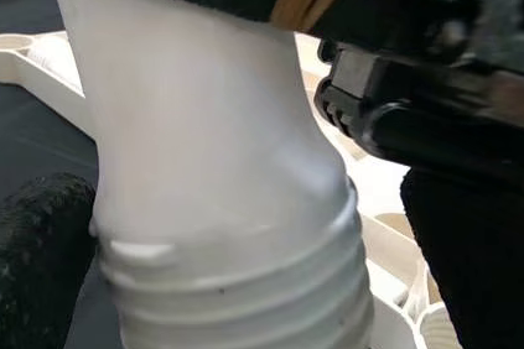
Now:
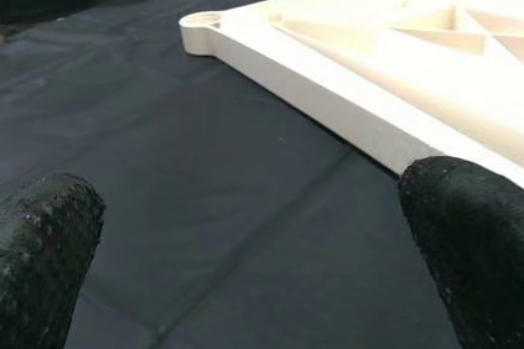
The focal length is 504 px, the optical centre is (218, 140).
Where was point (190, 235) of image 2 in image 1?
out of view
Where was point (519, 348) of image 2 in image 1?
on the gripper
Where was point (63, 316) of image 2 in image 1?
on the gripper
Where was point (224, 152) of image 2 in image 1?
hidden
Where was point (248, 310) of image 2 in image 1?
out of view
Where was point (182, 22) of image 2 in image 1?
out of view
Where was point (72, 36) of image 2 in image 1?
out of view
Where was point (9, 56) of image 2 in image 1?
out of view
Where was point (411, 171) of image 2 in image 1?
on the gripper
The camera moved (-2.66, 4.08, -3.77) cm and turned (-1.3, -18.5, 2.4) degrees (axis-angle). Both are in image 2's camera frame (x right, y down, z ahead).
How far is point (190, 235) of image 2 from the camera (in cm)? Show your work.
Same point in image 1: out of view, so can't triangulate
Depth ≈ 29.7 cm
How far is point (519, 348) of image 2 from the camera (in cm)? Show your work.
Same point in image 1: it moves with the camera, so can't triangulate
Depth ≈ 6.8 cm
